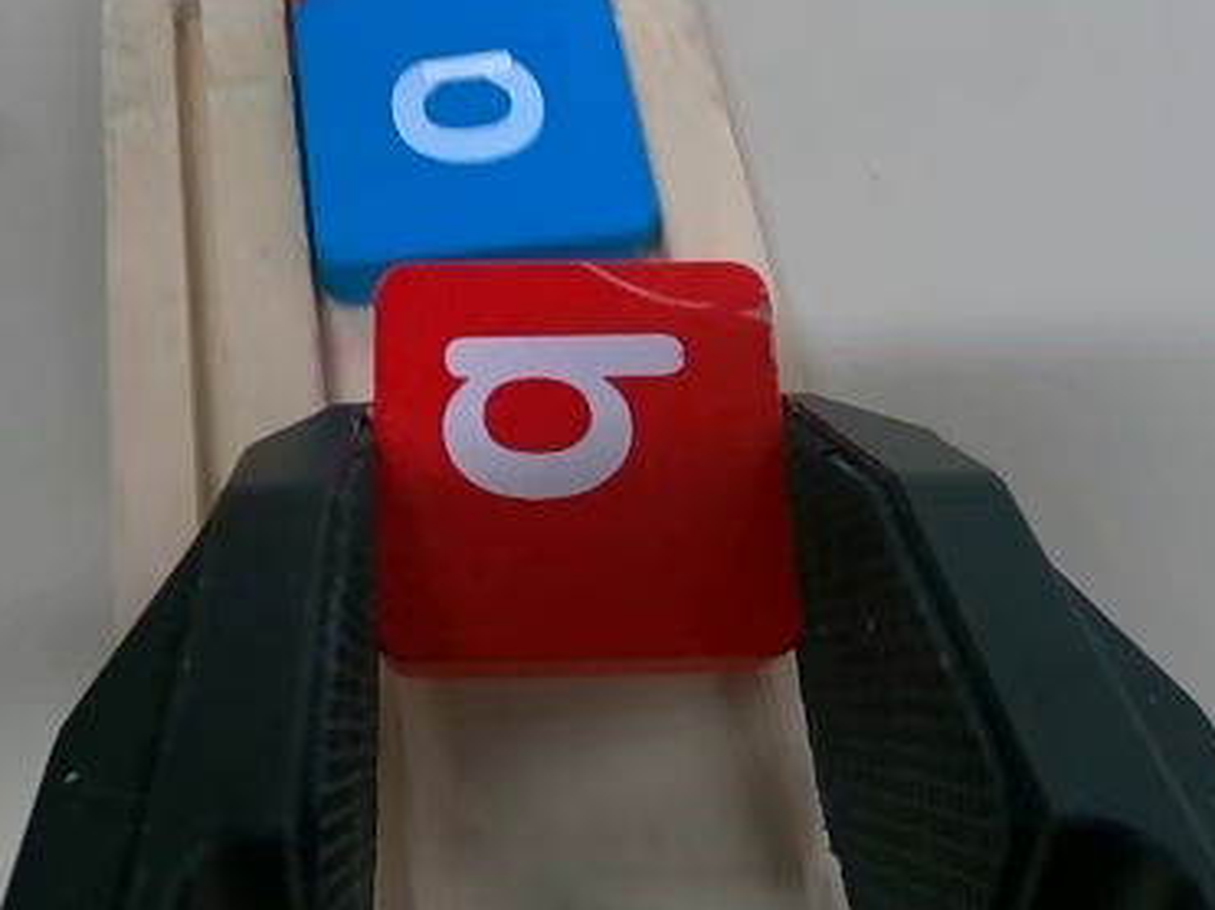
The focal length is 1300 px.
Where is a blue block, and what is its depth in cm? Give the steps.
Pixel: (469, 112)
Edge pixels: (305, 152), (635, 97)
Apparent size = √((635 - 305)² + (152 - 97)²) = 335 px
Real size ≈ 3.2 cm
Distance from the camera = focal length · real size / apparent size = 1300 · 3.2 / 335 = 12.4 cm
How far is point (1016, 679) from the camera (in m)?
0.064
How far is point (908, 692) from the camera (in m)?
0.070
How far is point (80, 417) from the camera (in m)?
0.117
